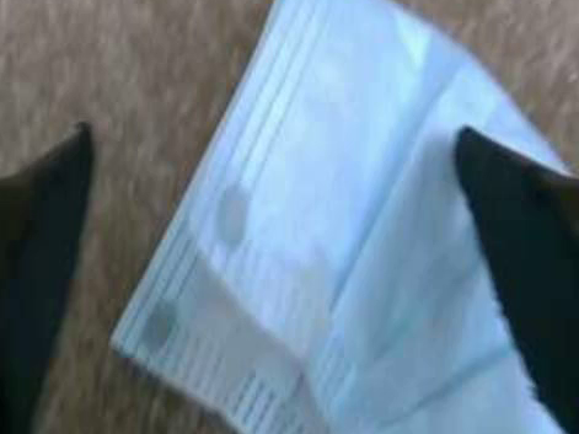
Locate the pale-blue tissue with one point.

(362, 306)

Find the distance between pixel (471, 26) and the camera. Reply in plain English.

Approximately 160 millimeters.

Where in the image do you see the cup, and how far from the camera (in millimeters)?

This photo doesn't show any cup.

